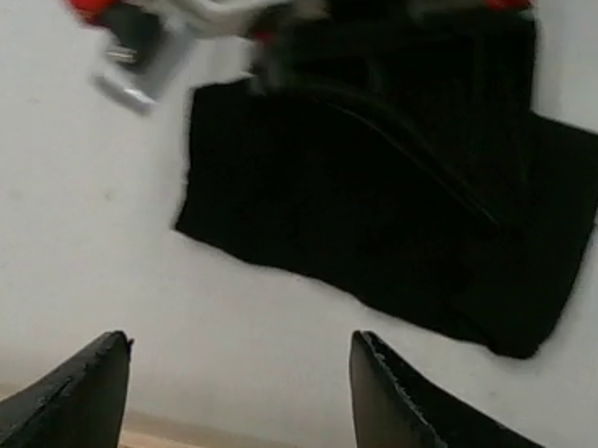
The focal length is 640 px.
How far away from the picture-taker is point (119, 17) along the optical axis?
0.685 ft

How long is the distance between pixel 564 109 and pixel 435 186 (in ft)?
0.224

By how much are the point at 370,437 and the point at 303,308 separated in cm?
18.8

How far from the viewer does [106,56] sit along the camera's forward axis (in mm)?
213

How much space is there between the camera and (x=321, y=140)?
1.032 ft

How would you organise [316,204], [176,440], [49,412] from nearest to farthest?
[49,412] → [176,440] → [316,204]

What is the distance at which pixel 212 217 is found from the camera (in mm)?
327

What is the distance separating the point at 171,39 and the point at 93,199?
0.166 metres

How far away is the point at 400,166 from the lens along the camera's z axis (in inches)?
11.77

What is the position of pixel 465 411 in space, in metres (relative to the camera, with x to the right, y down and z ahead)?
(0.026, 0.029, 0.098)

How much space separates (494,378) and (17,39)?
1.163ft

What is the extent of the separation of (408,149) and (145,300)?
16.4 centimetres

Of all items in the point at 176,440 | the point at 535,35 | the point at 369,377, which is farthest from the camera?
the point at 176,440

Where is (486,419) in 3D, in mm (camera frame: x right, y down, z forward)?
(28, 29, 96)

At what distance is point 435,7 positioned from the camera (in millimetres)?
227

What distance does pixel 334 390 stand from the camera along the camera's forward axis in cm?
29.3

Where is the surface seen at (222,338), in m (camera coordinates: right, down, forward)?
(-0.039, 0.057, 0.317)

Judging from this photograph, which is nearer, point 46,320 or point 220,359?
point 220,359

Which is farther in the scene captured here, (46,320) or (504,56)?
(46,320)

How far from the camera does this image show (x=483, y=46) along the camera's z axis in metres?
0.241

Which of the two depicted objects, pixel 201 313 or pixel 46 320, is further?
pixel 46 320

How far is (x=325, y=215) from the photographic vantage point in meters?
0.308

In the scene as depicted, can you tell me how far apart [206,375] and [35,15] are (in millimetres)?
265
